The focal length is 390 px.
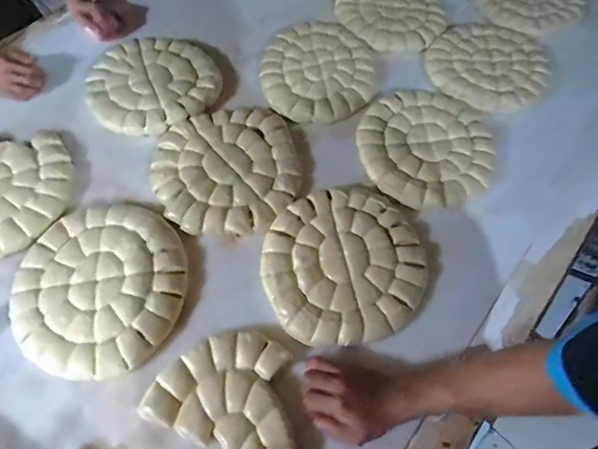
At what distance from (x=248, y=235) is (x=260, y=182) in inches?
3.98

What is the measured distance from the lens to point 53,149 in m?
0.721

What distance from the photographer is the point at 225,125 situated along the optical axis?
0.760 metres

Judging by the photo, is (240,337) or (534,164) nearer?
(240,337)

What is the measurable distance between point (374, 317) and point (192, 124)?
494mm

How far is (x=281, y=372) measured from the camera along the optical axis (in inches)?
21.72

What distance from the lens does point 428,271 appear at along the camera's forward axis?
25.44 inches

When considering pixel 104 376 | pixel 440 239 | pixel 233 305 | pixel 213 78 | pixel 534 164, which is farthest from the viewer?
pixel 534 164

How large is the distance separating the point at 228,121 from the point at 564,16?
860mm

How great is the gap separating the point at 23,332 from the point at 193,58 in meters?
0.606

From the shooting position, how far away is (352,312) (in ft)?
1.934

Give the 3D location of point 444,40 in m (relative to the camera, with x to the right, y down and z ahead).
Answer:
(0.331, -0.418, 0.891)

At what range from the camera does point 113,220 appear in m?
0.655

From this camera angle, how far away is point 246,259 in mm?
644

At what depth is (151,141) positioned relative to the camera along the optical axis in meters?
0.750

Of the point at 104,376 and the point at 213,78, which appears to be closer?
the point at 104,376

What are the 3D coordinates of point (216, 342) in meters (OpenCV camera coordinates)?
(-0.120, 0.171, 0.570)

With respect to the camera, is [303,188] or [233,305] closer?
[233,305]

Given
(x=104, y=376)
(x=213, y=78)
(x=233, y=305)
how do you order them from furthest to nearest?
(x=213, y=78) > (x=233, y=305) > (x=104, y=376)

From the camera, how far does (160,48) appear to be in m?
0.848

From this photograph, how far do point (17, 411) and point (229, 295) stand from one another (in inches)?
12.71

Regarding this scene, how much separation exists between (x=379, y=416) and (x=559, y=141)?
3.265ft

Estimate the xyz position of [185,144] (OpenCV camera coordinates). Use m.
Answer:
(-0.212, -0.149, 0.736)
